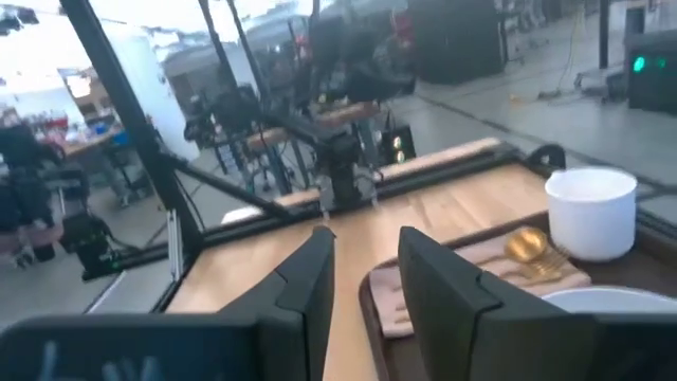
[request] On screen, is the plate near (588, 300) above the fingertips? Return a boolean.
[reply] False.
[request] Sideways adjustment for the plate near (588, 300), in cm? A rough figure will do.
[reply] Estimate: 20 centimetres right.
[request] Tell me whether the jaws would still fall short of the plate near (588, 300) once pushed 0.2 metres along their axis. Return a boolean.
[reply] False
